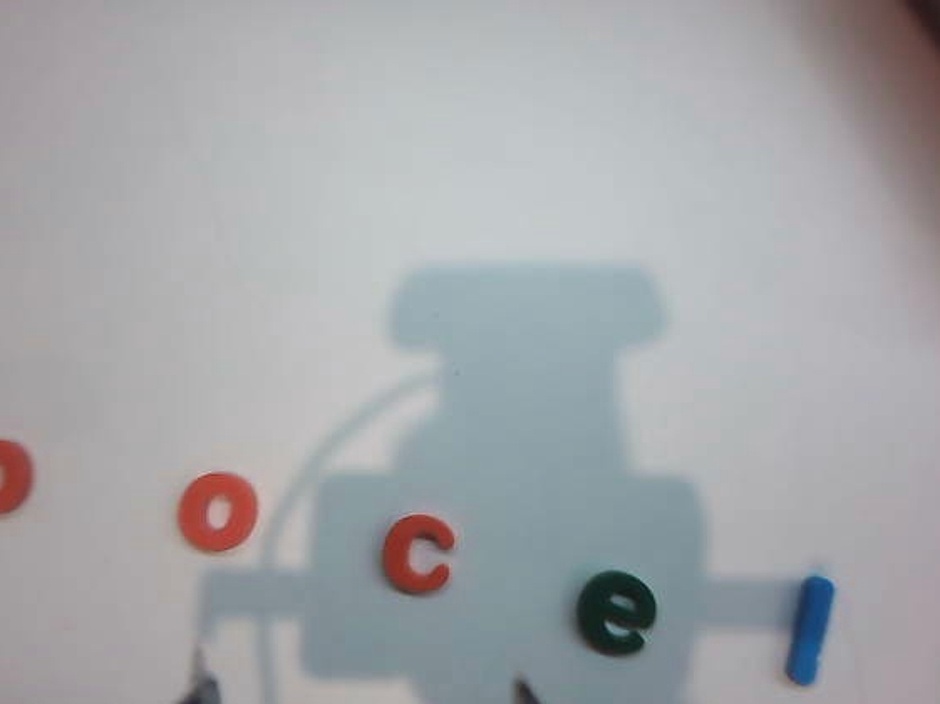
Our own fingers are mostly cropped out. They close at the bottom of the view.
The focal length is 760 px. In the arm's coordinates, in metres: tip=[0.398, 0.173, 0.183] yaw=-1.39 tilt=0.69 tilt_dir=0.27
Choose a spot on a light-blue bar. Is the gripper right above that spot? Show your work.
Light-blue bar: pixel (810, 629)
Where the gripper would land: (445, 583)
Error right in the picture ~ 0.109 m
Error up in the picture ~ -0.010 m
Picture right, in the arm's axes = (cos(yaw), sin(yaw)) = (cos(-1.39), sin(-1.39)) = (0.180, -0.984)
Picture up, in the arm's axes = (-sin(yaw), cos(yaw)) = (0.984, 0.180)
Move = error right * picture right + error up * picture up = 0.109 * (0.180, -0.984) + (-0.010) * (0.984, 0.180) = (0.010, -0.109) m
Target = tip + move = (0.398, 0.173) + (0.010, -0.109) = (0.408, 0.064) m
Length of the move = sqrt(0.010**2 + (-0.109)**2) = 0.109 m
Lined up (within 0.02 m)? 0.109 >= 0.02, so no
